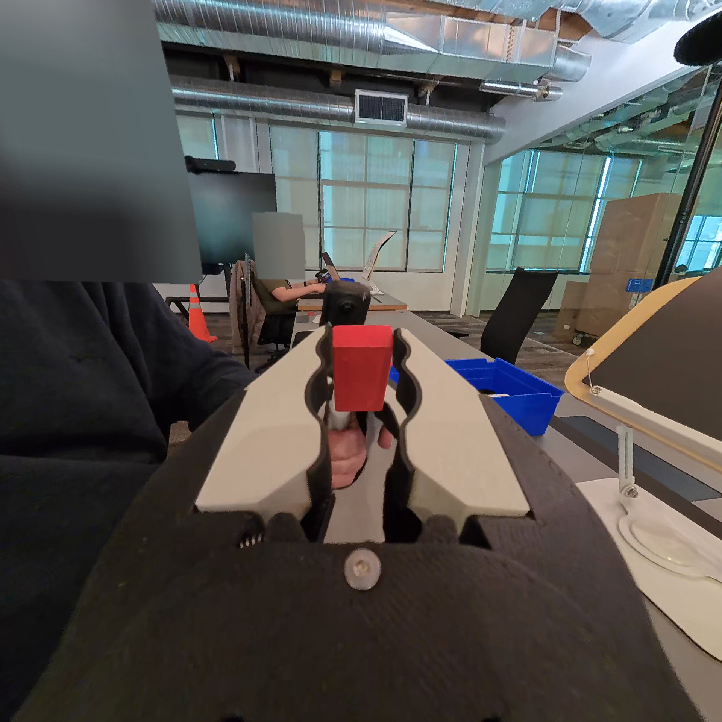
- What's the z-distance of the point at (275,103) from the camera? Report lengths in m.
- The camera is 3.7 meters from the point at (275,103).
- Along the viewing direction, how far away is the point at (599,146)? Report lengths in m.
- Roughly 4.5 meters.
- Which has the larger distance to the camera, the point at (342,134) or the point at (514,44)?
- I think the point at (342,134).
